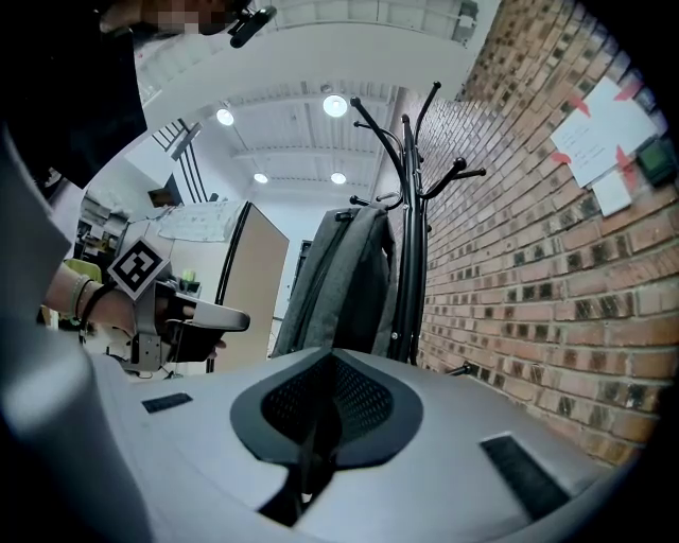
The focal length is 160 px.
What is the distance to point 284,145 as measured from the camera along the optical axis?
3814mm

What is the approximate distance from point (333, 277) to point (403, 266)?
161mm

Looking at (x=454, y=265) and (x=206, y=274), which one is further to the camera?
(x=206, y=274)

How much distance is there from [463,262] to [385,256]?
0.721m

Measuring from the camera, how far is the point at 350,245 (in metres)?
0.190

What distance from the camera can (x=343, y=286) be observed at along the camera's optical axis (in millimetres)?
170

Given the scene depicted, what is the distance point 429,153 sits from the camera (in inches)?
43.03

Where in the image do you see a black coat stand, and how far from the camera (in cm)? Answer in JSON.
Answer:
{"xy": [407, 213], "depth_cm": 29.3}

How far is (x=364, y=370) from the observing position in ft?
0.260

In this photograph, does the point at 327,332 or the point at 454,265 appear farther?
the point at 454,265

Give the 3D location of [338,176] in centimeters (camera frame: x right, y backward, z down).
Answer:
(5.7, -460.7, -286.9)

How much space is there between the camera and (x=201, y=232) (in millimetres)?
1134

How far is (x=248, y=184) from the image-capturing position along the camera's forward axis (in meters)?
4.680

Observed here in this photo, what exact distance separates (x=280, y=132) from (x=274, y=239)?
151.83 inches

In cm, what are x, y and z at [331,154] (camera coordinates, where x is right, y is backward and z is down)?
(-15.4, -389.7, -316.4)

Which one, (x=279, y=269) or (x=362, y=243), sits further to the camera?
(x=279, y=269)

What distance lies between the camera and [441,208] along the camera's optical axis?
922 mm

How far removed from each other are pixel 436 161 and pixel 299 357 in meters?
1.473
